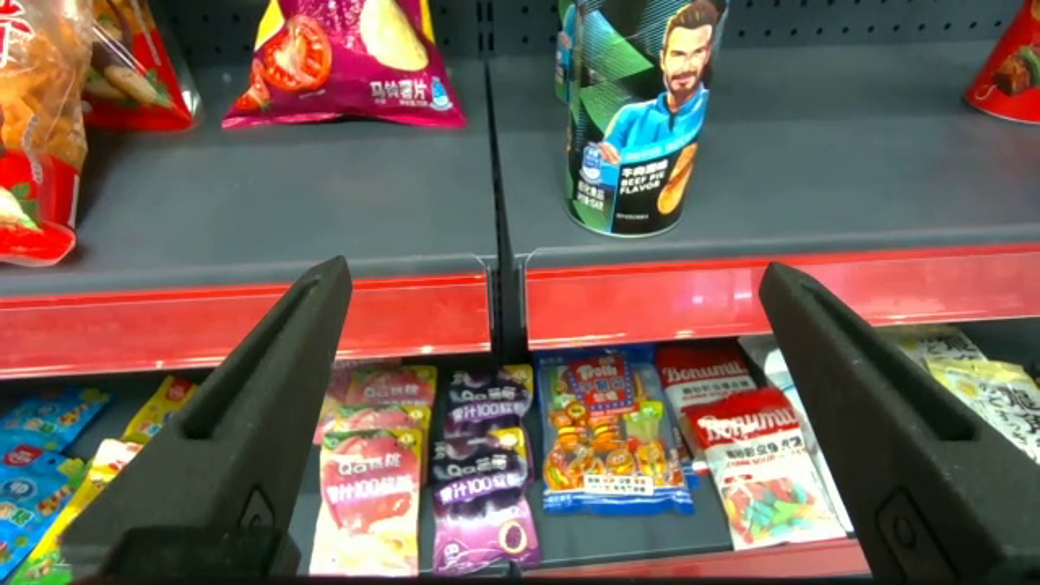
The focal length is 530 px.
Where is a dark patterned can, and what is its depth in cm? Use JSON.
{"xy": [644, 39], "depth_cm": 21.0}
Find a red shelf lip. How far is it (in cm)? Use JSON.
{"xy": [127, 330], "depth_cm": 25.8}
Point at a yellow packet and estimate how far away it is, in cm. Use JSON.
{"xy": [168, 398], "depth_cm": 72.5}
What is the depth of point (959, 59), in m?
0.461
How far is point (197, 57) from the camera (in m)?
0.445
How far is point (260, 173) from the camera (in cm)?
33.1
